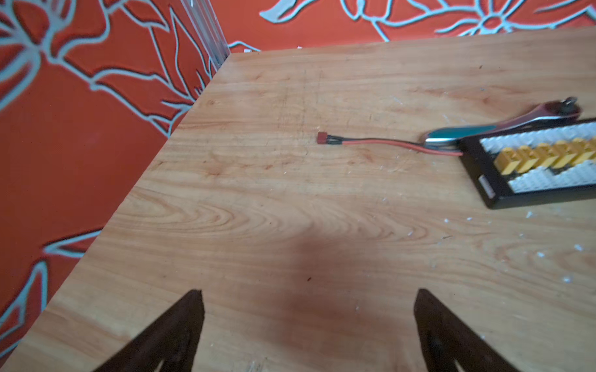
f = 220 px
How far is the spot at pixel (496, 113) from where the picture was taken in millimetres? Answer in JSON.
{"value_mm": 238}
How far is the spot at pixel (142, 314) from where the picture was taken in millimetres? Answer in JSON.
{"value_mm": 207}
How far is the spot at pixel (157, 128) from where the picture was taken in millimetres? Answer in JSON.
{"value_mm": 359}
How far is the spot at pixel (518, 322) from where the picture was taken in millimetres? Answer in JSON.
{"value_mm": 144}
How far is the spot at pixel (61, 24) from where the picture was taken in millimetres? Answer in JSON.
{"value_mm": 255}
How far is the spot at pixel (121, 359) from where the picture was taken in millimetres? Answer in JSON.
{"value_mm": 65}
